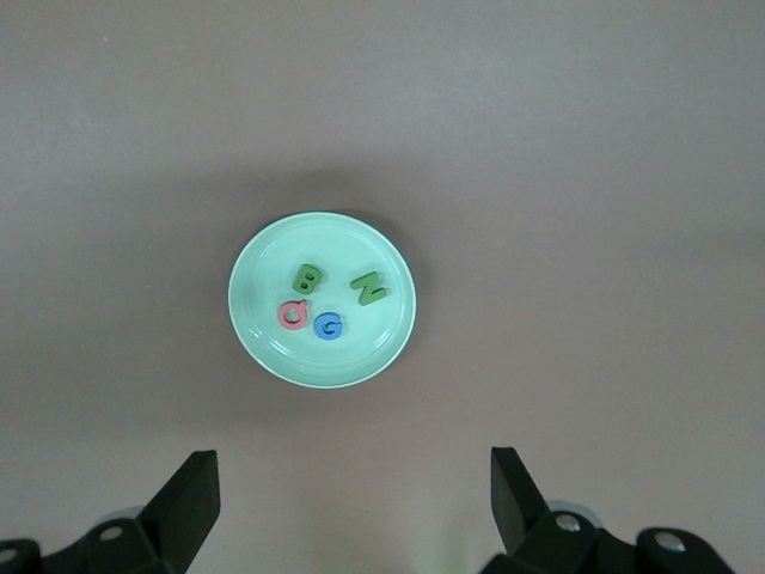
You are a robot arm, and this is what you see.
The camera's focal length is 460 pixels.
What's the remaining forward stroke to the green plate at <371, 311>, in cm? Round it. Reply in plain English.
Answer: Moving straight along its axis, the tool tip reaches the level of the green plate at <371, 311> after 35 centimeters.
